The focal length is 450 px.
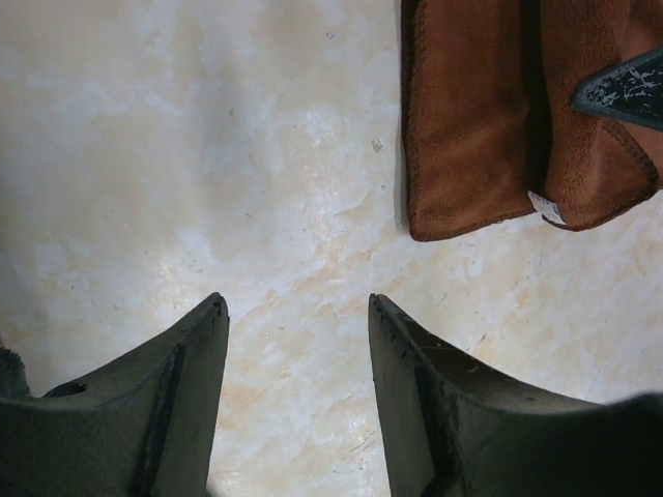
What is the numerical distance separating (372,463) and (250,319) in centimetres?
15.2

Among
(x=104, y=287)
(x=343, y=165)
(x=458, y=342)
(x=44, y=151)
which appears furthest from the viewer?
(x=458, y=342)

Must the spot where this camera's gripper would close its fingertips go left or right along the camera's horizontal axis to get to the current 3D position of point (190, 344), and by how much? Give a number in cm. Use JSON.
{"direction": "left", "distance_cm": 2.0}

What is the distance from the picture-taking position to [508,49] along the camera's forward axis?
0.866 ft

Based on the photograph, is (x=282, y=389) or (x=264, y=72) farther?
(x=282, y=389)

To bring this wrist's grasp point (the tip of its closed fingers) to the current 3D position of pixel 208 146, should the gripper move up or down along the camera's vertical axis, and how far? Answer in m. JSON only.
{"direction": "up", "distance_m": 0.069}

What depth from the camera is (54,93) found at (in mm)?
180

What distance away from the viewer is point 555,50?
237 millimetres

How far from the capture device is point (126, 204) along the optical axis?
20.4 centimetres

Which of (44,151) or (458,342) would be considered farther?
(458,342)

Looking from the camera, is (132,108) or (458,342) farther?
(458,342)

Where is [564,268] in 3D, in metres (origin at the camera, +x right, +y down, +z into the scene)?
(0.171, 0.015, 0.343)

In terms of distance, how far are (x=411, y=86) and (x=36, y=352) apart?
235 millimetres

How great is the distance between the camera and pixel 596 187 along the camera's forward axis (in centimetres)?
25.6

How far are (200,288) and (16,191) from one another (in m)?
0.095

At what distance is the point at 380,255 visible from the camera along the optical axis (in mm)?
271

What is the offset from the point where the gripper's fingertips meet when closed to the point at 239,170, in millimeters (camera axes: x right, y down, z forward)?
(-35, -59, 73)

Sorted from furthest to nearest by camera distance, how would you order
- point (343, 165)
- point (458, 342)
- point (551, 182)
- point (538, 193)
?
1. point (458, 342)
2. point (538, 193)
3. point (551, 182)
4. point (343, 165)

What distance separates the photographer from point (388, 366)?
0.386ft

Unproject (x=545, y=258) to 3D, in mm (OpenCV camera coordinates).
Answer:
(153, 7, 332)

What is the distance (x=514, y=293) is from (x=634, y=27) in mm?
188

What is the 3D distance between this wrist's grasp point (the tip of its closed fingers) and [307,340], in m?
0.122

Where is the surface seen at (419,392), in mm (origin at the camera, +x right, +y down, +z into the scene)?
(17, 28, 89)

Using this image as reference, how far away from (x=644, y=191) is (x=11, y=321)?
13.04 inches

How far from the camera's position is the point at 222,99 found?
210 millimetres

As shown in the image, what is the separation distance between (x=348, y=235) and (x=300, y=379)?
93mm

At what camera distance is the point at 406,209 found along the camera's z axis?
27.0 cm
